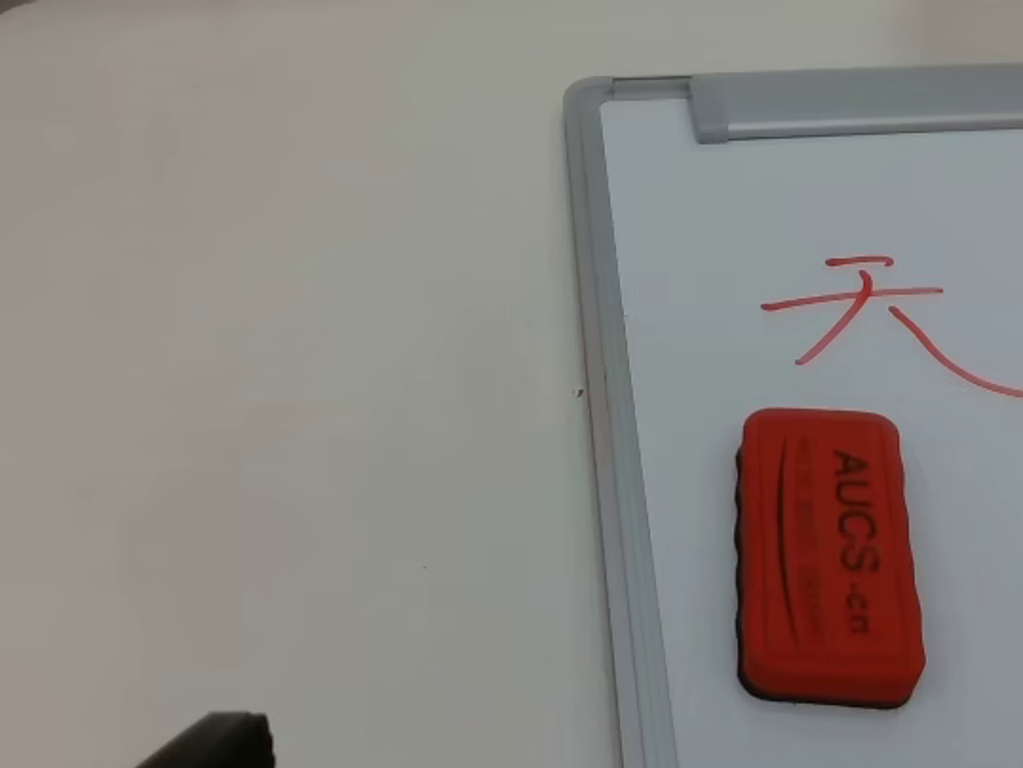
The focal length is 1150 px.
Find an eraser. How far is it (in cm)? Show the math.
Position in the image: (831, 556)
Edge pixels: (739, 560), (912, 557)
Size in pixels = √((912 - 739)² + (560 - 557)²) = 173 px
Physical size ≈ 5.9 cm
Distance = focal length × physical size / size in pixels = 1150 × 5.9 / 173 = 39.2 cm
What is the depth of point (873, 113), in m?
0.576
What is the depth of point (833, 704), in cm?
38.5
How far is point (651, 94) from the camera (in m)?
0.585
